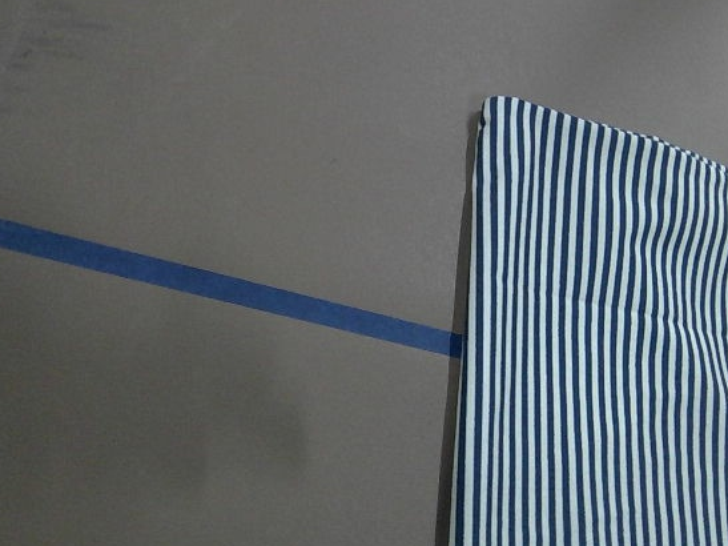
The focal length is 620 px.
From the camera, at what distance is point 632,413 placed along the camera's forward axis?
10.54 inches

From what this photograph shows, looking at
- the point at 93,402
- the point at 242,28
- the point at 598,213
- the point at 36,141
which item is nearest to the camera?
the point at 93,402

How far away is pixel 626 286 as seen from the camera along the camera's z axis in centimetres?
28.4

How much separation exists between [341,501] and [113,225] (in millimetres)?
130

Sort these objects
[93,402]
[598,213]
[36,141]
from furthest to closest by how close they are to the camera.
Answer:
1. [598,213]
2. [36,141]
3. [93,402]

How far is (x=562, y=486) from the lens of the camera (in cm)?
24.8

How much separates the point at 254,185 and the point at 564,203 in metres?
0.142

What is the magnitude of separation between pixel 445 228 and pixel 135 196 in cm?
12.6

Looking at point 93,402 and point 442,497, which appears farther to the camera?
point 442,497

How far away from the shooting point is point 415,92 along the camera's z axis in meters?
0.284

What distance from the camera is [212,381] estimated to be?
22.1 centimetres

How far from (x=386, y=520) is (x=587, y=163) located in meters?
0.186

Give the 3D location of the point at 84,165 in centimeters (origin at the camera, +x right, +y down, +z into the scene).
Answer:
(-10.4, -4.0, 23.1)

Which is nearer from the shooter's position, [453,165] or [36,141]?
[36,141]

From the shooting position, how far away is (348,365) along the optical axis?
237mm

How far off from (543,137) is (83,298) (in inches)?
8.29

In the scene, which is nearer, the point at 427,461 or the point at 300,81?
the point at 427,461

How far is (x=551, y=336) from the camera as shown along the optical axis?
10.48 inches

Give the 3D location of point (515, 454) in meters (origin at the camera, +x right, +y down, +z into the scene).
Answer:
(0.060, 0.072, 0.246)

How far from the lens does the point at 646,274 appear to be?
0.946ft

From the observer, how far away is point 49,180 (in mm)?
226

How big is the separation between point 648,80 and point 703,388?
16.3 cm

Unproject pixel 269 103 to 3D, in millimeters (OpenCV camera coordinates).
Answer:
(-40, -72, 261)
